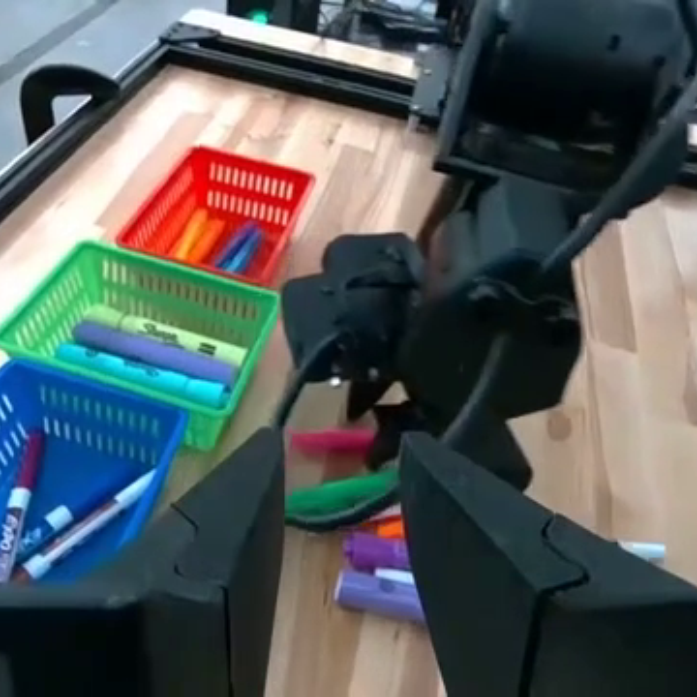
Measured at the fingertips, my distance to the blue basket @ (113, 428) is 28.8 cm.
In my own camera frame, to point at the light purple marker @ (366, 593) I have to go down.
Measured along the approach axis, the fingertips are short of the light purple marker @ (366, 593) by 17.6 cm.
From the fingertips, the distance to the green basket @ (140, 283) comes to 36.3 cm.
The side-to-side move that centers the gripper on the light purple marker @ (366, 593) is 2.7 cm to the right.
